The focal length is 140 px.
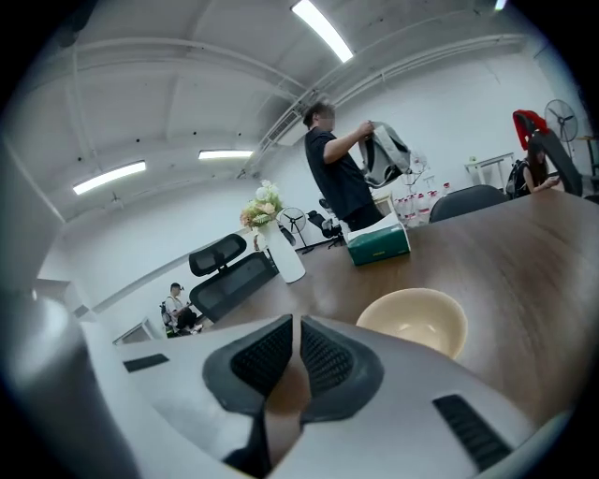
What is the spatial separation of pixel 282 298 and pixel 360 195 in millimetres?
703

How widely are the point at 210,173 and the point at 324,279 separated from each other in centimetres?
390.5

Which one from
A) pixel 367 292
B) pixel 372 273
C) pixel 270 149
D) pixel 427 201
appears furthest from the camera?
pixel 270 149

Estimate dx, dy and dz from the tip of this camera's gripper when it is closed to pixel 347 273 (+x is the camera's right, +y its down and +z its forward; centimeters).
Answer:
(14.2, 2.6, 27.6)

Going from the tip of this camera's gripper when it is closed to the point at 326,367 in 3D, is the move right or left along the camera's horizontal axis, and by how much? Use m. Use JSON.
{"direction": "right", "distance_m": 0.023}

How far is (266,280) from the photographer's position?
2.792 ft

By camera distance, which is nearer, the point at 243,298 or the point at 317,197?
the point at 243,298

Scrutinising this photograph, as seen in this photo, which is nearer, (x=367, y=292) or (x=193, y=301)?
(x=367, y=292)

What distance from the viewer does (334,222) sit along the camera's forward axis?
2.984 m

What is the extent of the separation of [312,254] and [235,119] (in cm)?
321.1

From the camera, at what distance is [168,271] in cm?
229.4

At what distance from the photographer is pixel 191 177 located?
2.620 m

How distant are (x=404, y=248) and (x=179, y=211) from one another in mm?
3837

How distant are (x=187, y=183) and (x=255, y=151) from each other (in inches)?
70.93

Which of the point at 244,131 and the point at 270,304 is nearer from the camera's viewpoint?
the point at 270,304

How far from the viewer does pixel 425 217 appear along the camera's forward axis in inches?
76.29

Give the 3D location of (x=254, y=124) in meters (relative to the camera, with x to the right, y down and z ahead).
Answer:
(-1.011, -2.700, 2.523)

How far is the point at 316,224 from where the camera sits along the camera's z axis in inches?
126.63

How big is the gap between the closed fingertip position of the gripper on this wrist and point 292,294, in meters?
0.333

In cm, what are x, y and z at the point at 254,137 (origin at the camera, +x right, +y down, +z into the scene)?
(-113.1, -269.4, 295.6)

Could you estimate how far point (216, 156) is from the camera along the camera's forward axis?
2.179m

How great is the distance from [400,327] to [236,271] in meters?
0.858

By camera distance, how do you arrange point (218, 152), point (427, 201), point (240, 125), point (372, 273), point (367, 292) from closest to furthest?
1. point (367, 292)
2. point (372, 273)
3. point (427, 201)
4. point (218, 152)
5. point (240, 125)

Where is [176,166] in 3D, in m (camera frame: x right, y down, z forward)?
(-2.601, -1.667, 2.209)

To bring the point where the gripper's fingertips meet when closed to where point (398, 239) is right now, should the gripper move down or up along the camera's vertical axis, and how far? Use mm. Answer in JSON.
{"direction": "up", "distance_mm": 70}

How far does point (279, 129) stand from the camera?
248.9cm

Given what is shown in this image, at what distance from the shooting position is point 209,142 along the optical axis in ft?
7.125
